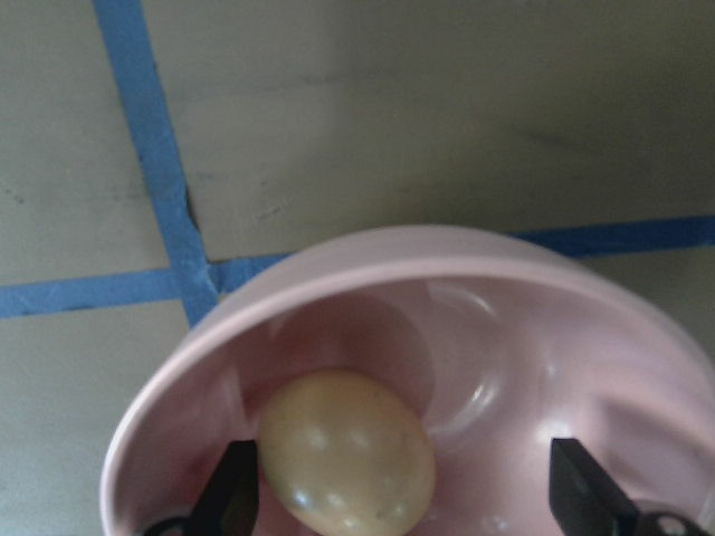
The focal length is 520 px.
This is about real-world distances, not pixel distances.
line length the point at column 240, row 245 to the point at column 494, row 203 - 6.8 centimetres
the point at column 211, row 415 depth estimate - 13.4 centimetres
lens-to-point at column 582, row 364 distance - 13.4 centimetres
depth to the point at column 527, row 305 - 13.3 centimetres
